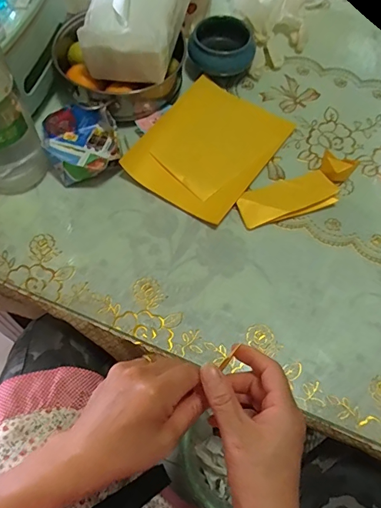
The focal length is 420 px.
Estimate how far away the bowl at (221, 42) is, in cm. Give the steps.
Edge pixels: (187, 46), (255, 46)
Real size ≈ 9.5 cm
Apparent size = 255 − 187 = 68 px
Depth = focal length × real size / apparent size = 420 × 9.5 / 68 = 58.7 cm
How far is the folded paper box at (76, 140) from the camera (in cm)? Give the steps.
Edge pixels: (73, 104), (73, 185)
Real size ≈ 10.0 cm
Apparent size = 185 − 104 = 81 px
Depth = focal length × real size / apparent size = 420 × 10.0 / 81 = 51.9 cm
